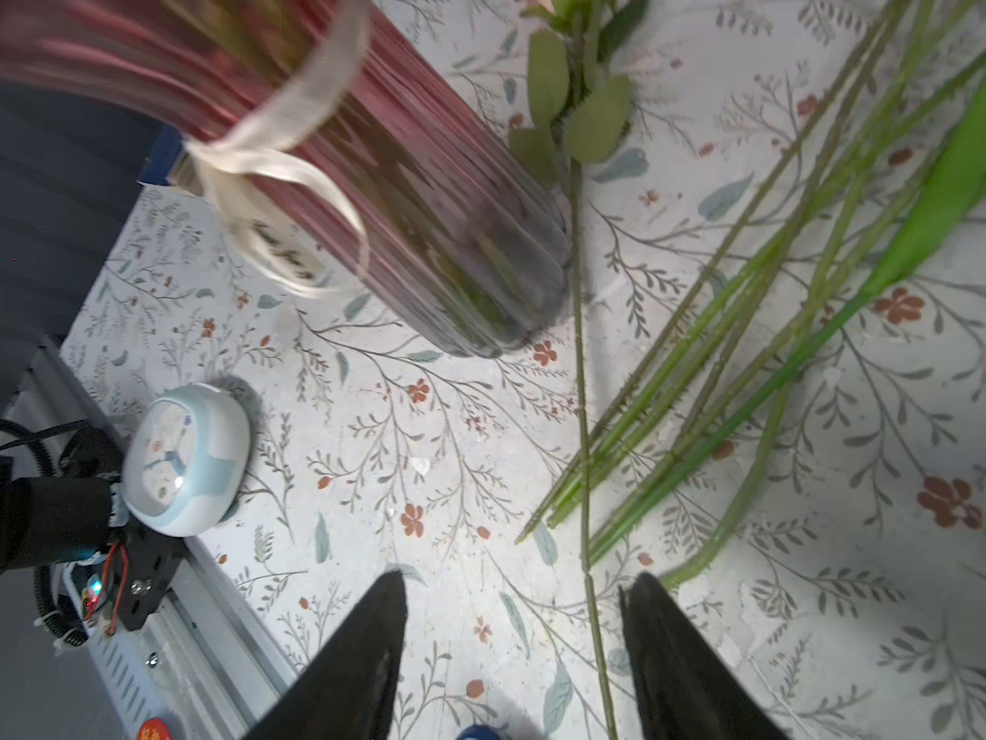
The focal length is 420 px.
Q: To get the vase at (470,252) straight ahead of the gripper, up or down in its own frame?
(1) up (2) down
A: 1
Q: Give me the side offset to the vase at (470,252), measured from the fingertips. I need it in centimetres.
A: 1.7 centimetres to the left.
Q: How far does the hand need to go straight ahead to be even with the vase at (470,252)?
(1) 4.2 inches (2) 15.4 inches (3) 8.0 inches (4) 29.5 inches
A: 1
